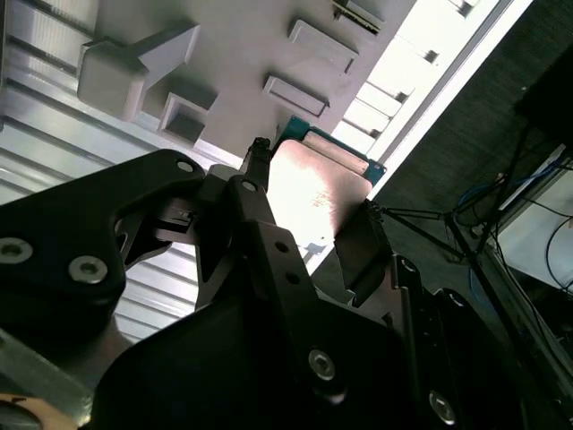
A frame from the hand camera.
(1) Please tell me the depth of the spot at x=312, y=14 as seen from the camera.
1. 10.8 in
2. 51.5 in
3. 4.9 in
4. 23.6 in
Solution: 1
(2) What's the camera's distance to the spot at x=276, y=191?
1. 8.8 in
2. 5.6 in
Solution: 2
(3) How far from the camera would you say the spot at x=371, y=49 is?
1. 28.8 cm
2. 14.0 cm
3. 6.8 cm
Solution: 1
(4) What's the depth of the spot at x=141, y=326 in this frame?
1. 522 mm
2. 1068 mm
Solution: 1
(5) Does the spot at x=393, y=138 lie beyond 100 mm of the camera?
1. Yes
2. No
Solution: 1
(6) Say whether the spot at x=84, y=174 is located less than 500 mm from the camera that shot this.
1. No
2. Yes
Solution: 2
